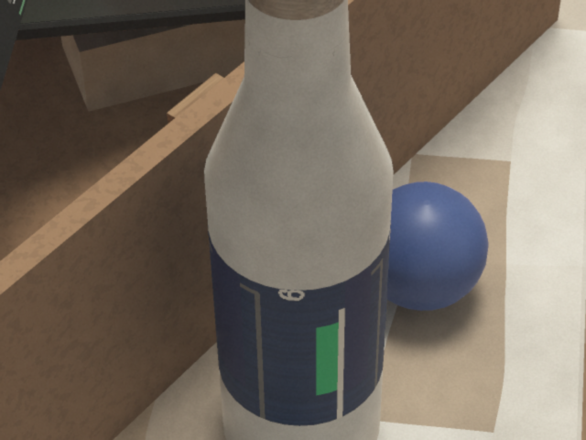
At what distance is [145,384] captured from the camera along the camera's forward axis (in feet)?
1.968

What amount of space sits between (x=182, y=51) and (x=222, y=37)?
19 mm

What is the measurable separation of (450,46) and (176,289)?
174 mm

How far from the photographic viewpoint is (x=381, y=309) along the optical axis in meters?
0.536

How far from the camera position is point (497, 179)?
27.11 inches

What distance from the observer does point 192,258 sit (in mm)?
582

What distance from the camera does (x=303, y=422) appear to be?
0.554m

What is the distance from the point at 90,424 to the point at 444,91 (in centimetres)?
22.2

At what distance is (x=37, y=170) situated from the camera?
69.1 cm

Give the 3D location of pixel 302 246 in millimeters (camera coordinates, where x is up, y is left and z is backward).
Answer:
(-8, -3, -484)

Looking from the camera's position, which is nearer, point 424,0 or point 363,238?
point 363,238

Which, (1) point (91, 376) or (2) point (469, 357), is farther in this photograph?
(2) point (469, 357)

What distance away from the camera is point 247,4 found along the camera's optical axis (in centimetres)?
44.6

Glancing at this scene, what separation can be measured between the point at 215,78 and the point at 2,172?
102 millimetres

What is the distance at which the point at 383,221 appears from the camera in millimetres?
500

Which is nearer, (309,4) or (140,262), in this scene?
(309,4)

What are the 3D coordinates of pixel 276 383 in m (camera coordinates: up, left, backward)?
(-0.056, 0.005, -0.539)
